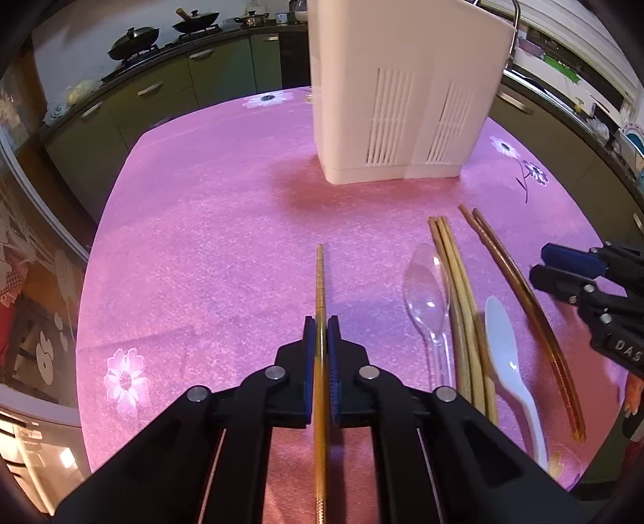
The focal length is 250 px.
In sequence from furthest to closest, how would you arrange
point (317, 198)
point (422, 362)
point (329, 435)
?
1. point (317, 198)
2. point (422, 362)
3. point (329, 435)

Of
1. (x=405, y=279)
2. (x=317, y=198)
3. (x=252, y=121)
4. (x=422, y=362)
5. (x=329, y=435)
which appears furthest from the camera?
(x=252, y=121)

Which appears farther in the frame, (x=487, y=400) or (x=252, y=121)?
(x=252, y=121)

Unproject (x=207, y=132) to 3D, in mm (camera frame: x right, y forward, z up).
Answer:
(-135, 248, 159)

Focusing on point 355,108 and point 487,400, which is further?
point 355,108

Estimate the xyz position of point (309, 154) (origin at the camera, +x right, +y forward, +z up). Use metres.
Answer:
(-0.009, 0.213, 0.101)

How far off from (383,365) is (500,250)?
0.130m

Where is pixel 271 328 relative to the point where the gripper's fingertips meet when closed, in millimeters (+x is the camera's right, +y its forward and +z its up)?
(-26, 0, 0)

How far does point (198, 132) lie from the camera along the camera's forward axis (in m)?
0.252

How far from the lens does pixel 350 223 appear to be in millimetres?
169

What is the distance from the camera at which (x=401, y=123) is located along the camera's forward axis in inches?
5.67

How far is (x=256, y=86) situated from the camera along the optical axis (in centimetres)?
124.5

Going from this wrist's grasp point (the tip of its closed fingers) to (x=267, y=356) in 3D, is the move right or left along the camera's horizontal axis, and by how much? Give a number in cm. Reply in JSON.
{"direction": "left", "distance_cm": 2.7}

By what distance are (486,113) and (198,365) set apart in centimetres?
26.4

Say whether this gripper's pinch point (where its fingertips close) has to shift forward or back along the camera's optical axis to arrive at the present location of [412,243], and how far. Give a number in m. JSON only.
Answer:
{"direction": "forward", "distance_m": 0.029}

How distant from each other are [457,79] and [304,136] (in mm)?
161

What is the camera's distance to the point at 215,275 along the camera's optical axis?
0.483 ft

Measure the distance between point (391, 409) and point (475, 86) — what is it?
196 mm

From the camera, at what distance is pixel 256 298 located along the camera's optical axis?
139 mm

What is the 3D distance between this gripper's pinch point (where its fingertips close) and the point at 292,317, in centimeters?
1.6

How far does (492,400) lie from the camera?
10.0cm

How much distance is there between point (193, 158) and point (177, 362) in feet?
0.664

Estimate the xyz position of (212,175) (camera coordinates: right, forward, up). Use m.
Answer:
(-0.097, 0.200, 0.081)

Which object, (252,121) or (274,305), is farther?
(252,121)

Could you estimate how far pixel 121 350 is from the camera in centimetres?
11.6

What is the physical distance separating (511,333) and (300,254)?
0.146m

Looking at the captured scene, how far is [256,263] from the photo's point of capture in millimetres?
152
